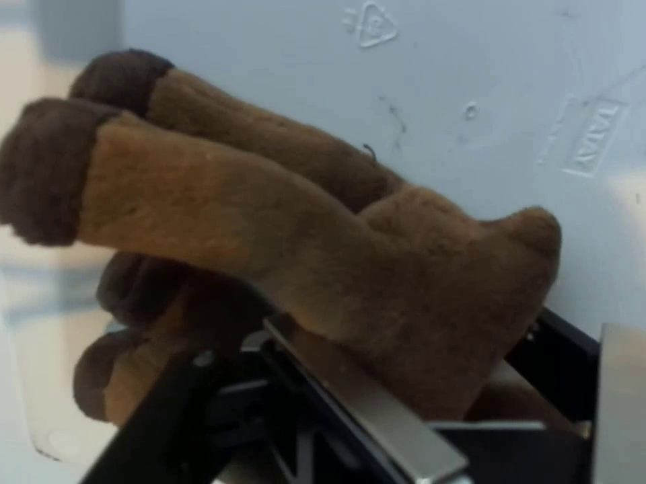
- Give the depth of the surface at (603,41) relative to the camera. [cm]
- ~13 centimeters.
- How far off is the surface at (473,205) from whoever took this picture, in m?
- ~0.16 meters.
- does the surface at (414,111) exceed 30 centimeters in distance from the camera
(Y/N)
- N.
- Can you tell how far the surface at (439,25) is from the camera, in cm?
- ~14 centimeters.
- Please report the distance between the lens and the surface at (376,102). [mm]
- ~147 millimeters.
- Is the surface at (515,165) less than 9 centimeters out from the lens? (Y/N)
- N.
